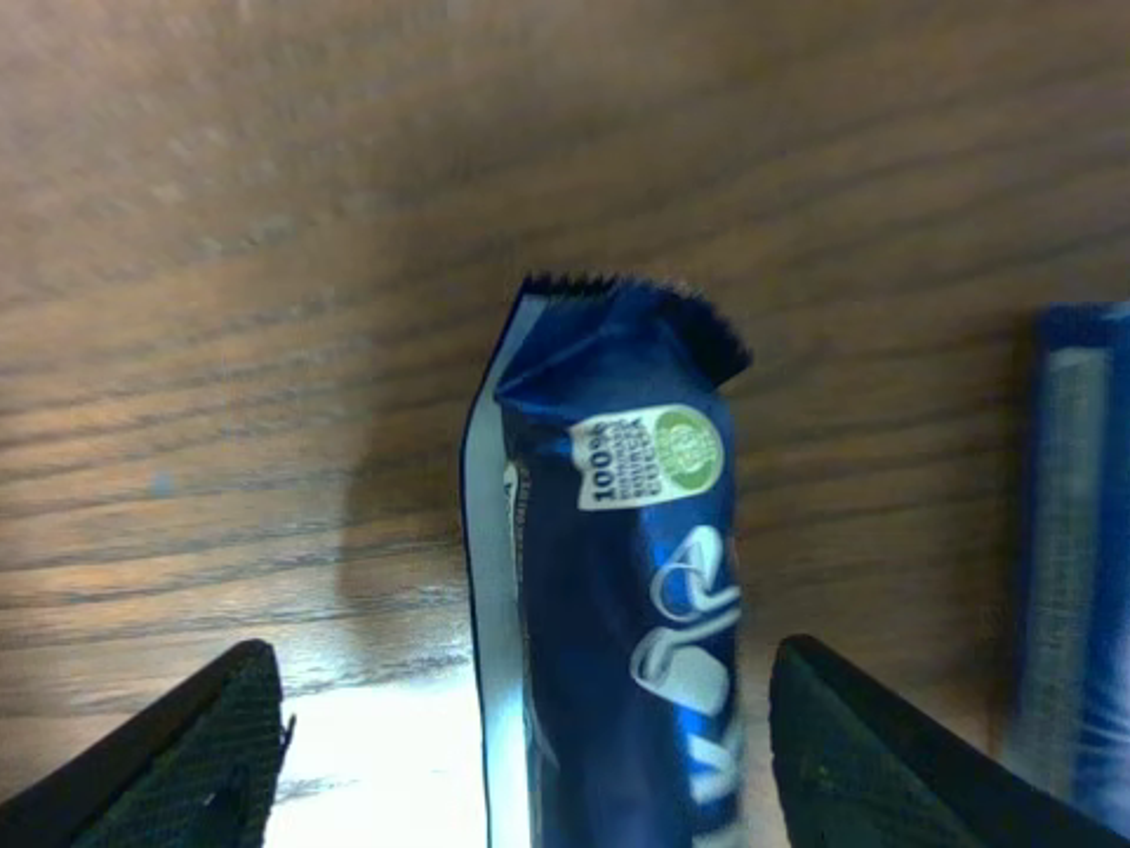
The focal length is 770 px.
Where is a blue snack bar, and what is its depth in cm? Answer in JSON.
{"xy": [599, 434], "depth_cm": 8.3}
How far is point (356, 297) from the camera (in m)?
0.111
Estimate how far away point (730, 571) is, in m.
0.088
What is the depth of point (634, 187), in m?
0.106
